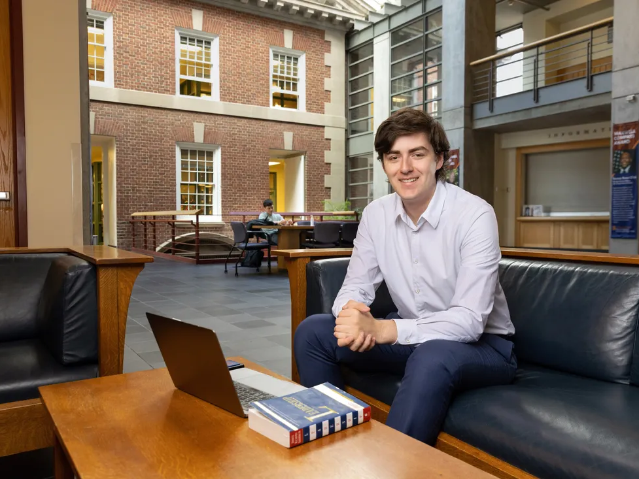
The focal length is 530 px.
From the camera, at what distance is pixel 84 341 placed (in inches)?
79.1

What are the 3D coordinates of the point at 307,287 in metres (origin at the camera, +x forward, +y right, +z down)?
(2.37, -0.05, 0.21)

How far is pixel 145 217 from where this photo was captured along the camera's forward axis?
38.5 feet

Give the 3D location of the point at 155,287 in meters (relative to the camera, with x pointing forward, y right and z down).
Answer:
(6.50, -2.00, 0.58)

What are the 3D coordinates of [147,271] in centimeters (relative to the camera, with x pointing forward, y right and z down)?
(830, -268, 50)

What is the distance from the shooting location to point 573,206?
1150cm

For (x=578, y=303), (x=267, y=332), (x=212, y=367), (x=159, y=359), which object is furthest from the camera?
(x=267, y=332)

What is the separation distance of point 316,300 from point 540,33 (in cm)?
1193

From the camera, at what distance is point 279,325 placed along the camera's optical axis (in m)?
4.38

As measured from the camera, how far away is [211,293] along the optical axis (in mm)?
6066

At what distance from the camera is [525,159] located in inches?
483

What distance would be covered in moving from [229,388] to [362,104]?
13.8 m

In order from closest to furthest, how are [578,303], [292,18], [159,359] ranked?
[578,303] → [159,359] → [292,18]

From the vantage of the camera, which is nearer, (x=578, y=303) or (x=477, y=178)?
(x=578, y=303)

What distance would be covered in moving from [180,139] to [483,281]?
445 inches

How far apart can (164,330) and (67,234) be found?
8.93ft

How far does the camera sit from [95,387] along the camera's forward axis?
4.74 feet

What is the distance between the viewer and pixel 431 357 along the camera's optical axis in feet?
4.80

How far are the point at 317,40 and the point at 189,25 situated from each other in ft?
11.3

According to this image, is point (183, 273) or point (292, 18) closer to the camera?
point (183, 273)

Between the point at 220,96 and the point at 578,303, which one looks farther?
the point at 220,96

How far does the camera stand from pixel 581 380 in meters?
1.69

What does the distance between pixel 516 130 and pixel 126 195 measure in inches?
336
